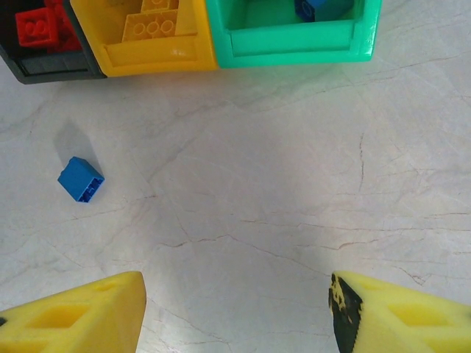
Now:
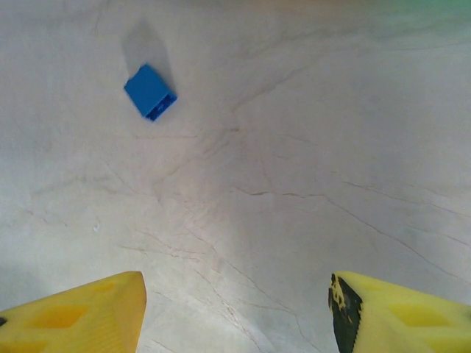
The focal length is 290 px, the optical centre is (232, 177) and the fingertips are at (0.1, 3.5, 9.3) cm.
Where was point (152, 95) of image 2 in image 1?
[81, 181]
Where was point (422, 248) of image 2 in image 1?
[305, 260]
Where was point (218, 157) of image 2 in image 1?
[144, 221]
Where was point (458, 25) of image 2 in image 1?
[291, 89]
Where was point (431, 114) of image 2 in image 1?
[290, 155]
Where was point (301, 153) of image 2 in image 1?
[205, 204]
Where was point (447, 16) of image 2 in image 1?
[283, 84]
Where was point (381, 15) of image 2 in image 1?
[241, 89]
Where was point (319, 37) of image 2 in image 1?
[201, 112]
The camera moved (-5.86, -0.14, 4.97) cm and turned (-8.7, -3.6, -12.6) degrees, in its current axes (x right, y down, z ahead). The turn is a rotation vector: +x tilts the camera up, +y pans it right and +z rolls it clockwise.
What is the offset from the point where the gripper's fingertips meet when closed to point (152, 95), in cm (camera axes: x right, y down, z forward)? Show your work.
In image 1: (81, 181)
Lens distortion: small
Without the rotation = (81, 181) rotated by (8.7, 3.6, 12.6) degrees = (108, 107)
Parallax in x = 108 - 152 = -44 px
Pixels from centre = 108 - 232 = -124 px
Depth = (focal length * move right - pixels from centre * move ahead) / parallax = (290 * (-5.86) - (-124) * 4.97) / (-44) = (-1699.4 - (-616.28)) / (-44) = -1083.12 / (-44) = 24.6 cm
Right of the camera = (x - centre x) * depth / focal length = (152 - 232) * 24.6 / 290 = -6.8 cm
Down from the camera = (y - centre y) * depth / focal length = (95 - 177) * 24.6 / 290 = -7.0 cm
From the fingertips = (right, down, depth) - fingertips = (-6.8, -7.0, 24.6) - (0.1, 3.5, 9.3) = (-6.9, -10.5, 15.3) cm
Between the fingers? no
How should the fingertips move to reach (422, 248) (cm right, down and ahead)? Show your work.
In image 1: (305, 260)
Lens distortion: small
Without the rotation = (305, 260) rotated by (8.7, 3.6, 12.6) degrees = (307, 231)
Parallax in x = 307 - 422 = -115 px
Pixels from centre = 307 - 232 = 75 px
Depth = (focal length * move right - pixels from centre * move ahead) / parallax = (290 * (-5.86) - 75 * 4.97) / (-115) = (-1699.4 - 372.75) / (-115) = -2072.15 / (-115) = 18.0 cm
Right of the camera = (x - centre x) * depth / focal length = (422 - 232) * 18.0 / 290 = 11.8 cm
Down from the camera = (y - centre y) * depth / focal length = (248 - 177) * 18.0 / 290 = 4.4 cm
From the fingertips = (right, down, depth) - fingertips = (11.8, 4.4, 18.0) - (0.1, 3.5, 9.3) = (11.7, 0.9, 8.7) cm
Between the fingers? no
